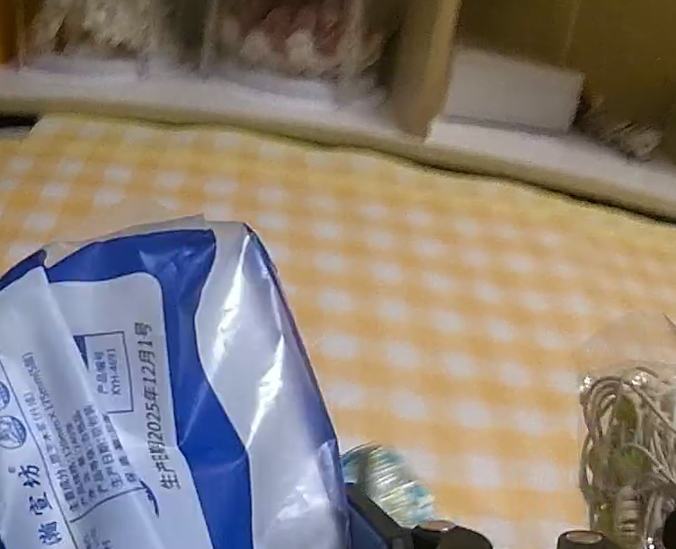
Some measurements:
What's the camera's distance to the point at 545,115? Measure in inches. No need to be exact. 28 inches
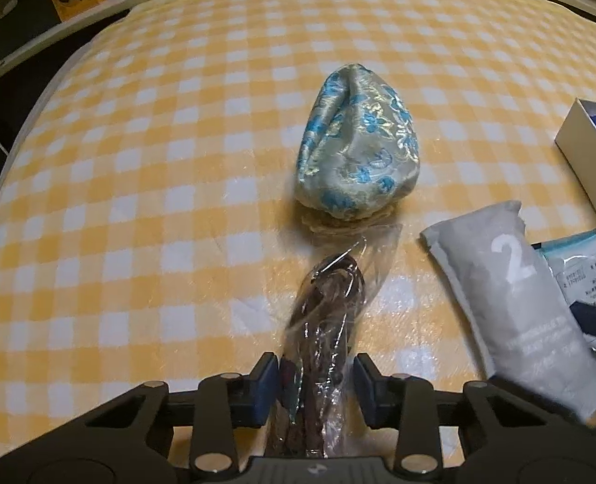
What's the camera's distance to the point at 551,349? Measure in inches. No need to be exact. 6 inches
